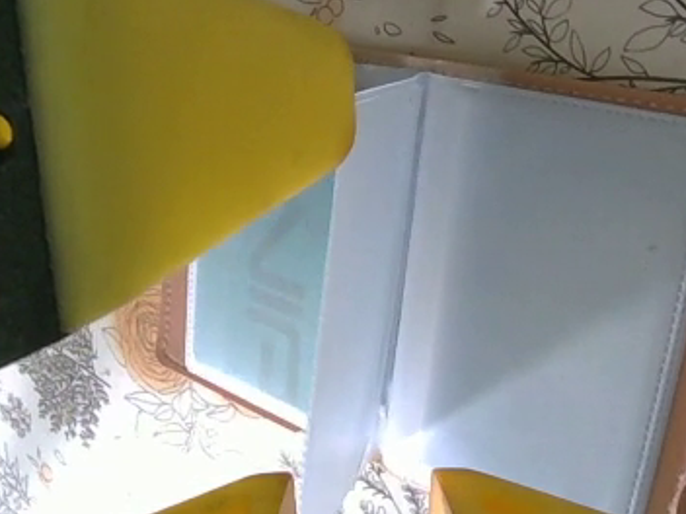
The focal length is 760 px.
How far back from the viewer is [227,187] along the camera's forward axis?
7.4cm

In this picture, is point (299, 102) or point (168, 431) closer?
point (299, 102)

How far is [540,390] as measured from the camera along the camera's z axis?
16.6 centimetres

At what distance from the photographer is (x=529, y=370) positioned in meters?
0.166

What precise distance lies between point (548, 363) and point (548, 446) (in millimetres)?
19

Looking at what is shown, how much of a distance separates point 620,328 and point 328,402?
0.210 ft

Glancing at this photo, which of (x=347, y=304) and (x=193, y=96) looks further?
(x=347, y=304)

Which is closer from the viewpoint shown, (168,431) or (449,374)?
(449,374)

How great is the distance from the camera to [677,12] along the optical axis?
0.140 m

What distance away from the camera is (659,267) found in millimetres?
151

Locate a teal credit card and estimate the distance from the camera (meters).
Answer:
(262, 296), 0.204 meters

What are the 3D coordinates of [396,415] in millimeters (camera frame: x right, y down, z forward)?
(14, 40, 194)

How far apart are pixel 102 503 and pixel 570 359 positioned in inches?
7.94

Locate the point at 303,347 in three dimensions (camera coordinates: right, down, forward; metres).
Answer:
(-0.010, 0.023, 0.198)

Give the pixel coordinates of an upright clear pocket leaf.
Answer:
[381,335]

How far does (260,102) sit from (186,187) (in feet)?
0.040

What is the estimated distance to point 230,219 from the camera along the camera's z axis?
0.075 metres

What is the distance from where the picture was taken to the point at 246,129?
75mm

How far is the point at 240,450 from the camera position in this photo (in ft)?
0.779
